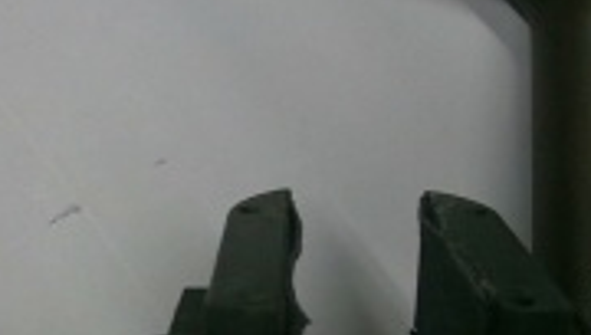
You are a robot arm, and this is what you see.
Query: What's the distance between the spot at (369, 208) and the spot at (37, 110)?
a) 10.2 cm
b) 6.4 cm
c) 4.1 cm
d) 16.0 cm
Result: b
Query: What's the distance between the spot at (346, 54) and the comb at (586, 129)?
a) 4.6 cm
b) 7.0 cm
c) 3.0 cm
d) 1.9 cm
Result: a
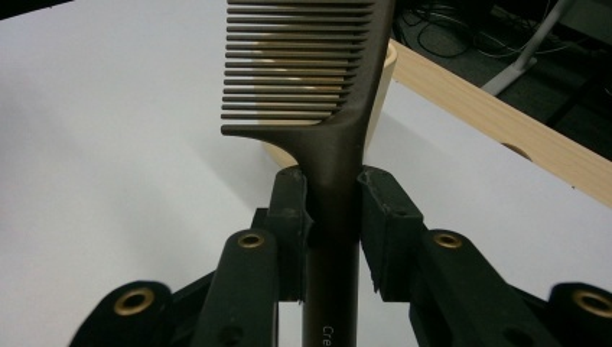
Query: What's the distance between the comb at (339, 117) and the spot at (588, 265)?
a) 12.7 cm
b) 27.5 cm
c) 59.2 cm
d) 5.9 cm
Result: b
Query: What's the distance between the spot at (143, 197) and the spot at (462, 255)?
a) 26.1 cm
b) 46.4 cm
Result: a
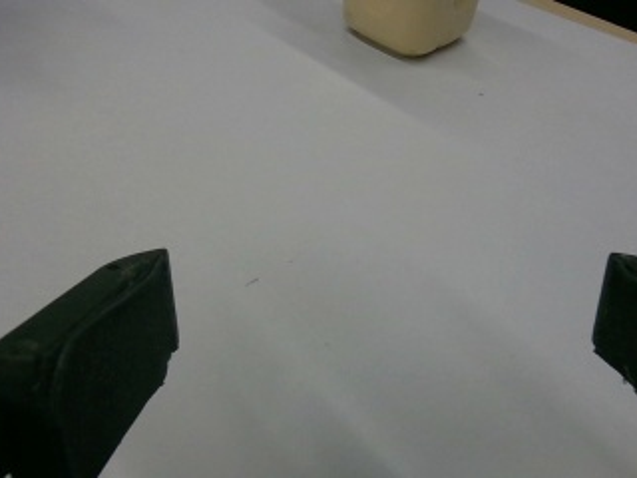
Query: What's the distance between the spot at (347, 224) and the cup at (409, 22)?
a) 28.5 cm
b) 9.8 cm
c) 48.6 cm
d) 16.8 cm
Result: d
Query: What's the distance between the spot at (377, 421) and the spot at (446, 371)?
a) 0.4 cm
b) 3.3 cm
c) 1.6 cm
d) 0.7 cm
Result: b
